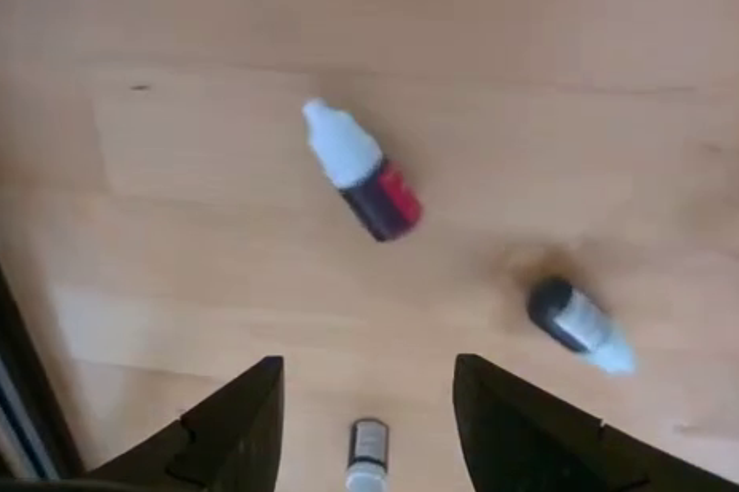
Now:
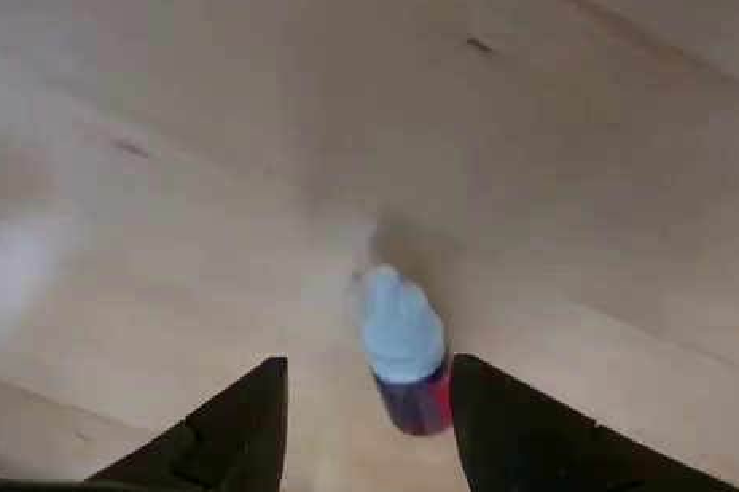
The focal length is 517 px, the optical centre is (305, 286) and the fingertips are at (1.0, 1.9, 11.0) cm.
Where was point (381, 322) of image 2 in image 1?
[321, 136]
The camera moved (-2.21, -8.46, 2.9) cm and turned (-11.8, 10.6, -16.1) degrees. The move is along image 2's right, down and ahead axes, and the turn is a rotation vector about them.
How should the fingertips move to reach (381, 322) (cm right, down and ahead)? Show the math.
Same point in image 1: (321, 136)
Lens distortion: small
With the camera's turn undone = (321, 136) rotated by (11.8, -10.6, 16.1) degrees = (284, 9)
Disparity in y = 9 - 322 = -313 px
Pixels from centre = 9 - 286 = -277 px
Depth = (focal length * move down - pixels from centre * move ahead) / disparity = (517 * (-8.46) - (-277) * 2.9) / (-313) = (-4373.82 - (-803.3)) / (-313) = -3570.52 / (-313) = 11.4 cm
Right of the camera = (x - centre x) * depth / focal length = (381 - 305) * 11.4 / 517 = 1.7 cm
Down from the camera = (y - centre y) * depth / focal length = (322 - 286) * 11.4 / 517 = 0.8 cm
From the fingertips = (right, down, depth) - fingertips = (1.7, 0.8, 11.4) - (1.0, 1.9, 11.0) = (0.7, -1.1, 0.4) cm
If I closed now, would that point be between the fingertips? maybe
